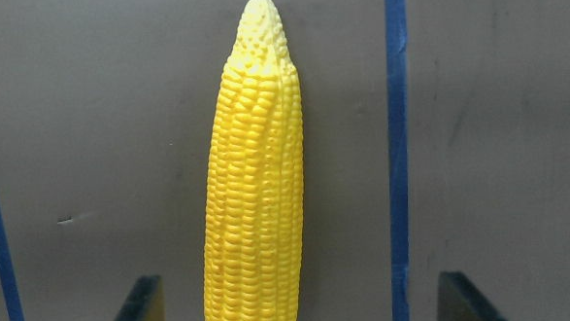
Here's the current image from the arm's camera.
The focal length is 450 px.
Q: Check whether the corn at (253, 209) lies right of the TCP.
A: no
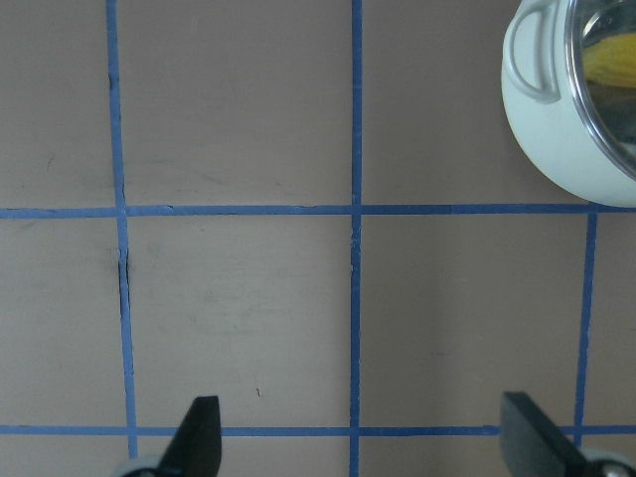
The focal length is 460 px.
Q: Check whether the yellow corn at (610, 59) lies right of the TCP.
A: yes
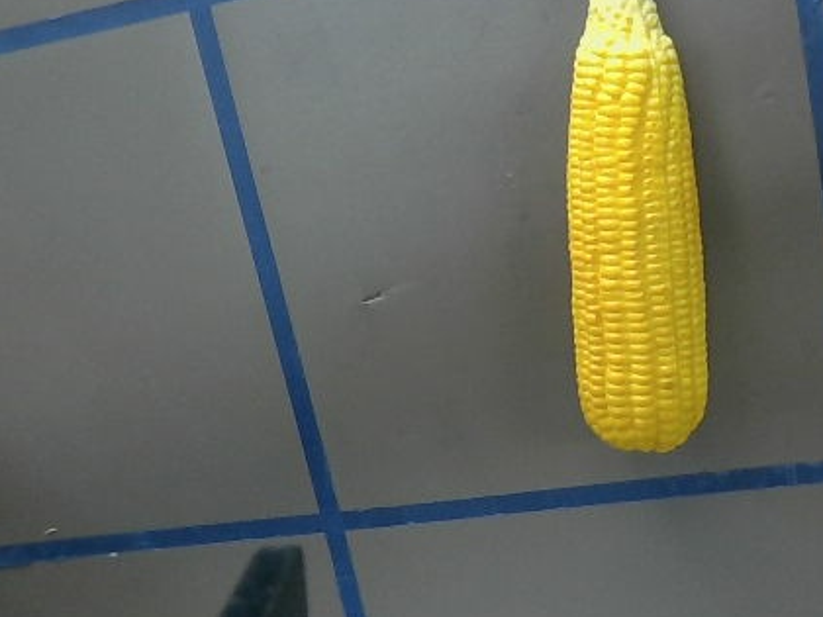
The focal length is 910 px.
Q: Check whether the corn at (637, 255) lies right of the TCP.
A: yes
